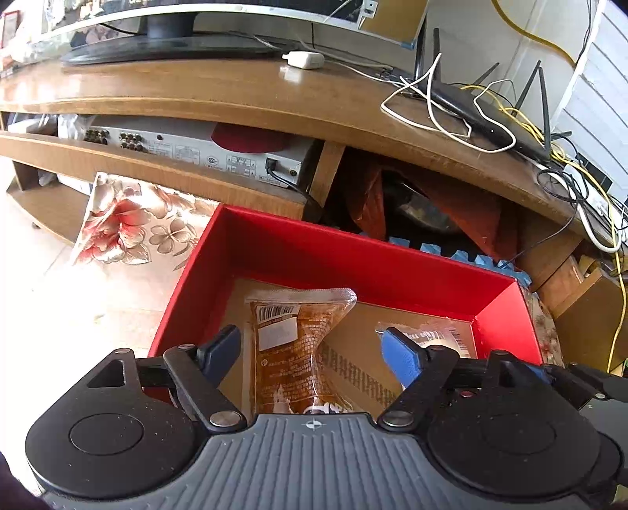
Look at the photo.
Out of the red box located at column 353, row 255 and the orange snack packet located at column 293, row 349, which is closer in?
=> orange snack packet
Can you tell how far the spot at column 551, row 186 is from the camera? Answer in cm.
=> 28.0
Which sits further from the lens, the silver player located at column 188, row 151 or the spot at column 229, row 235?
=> silver player located at column 188, row 151
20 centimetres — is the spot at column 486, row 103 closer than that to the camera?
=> no
